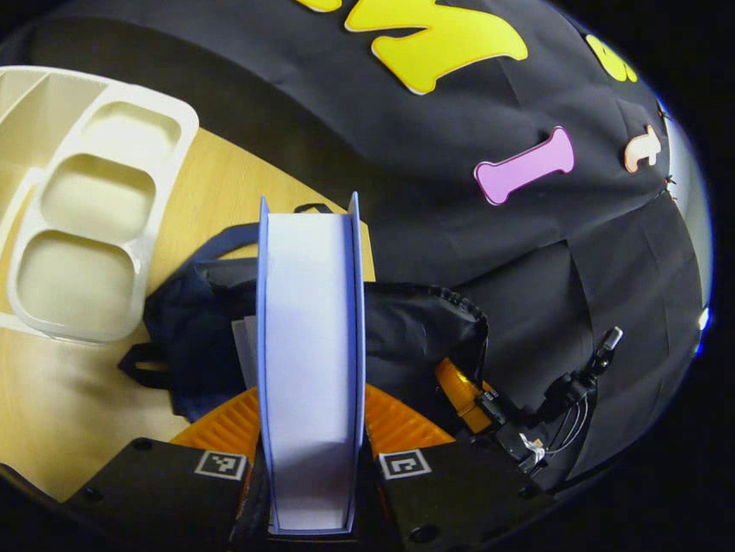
depth from camera for the surface at (266, 162)
I need it in centimetres. Format: JSON
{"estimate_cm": 48.3}
Please tell me the depth of the schoolbag near (191, 336) as seen from the camera. I need it in centimetres. Format: JSON
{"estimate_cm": 24.8}
Estimate how far from the lens the surface at (424, 224) is. I need it in centimetres. Format: JSON
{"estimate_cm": 74.4}
Estimate the distance between the camera and the surface at (311, 288). I need it in centimetres. Format: JSON
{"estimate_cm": 10.1}
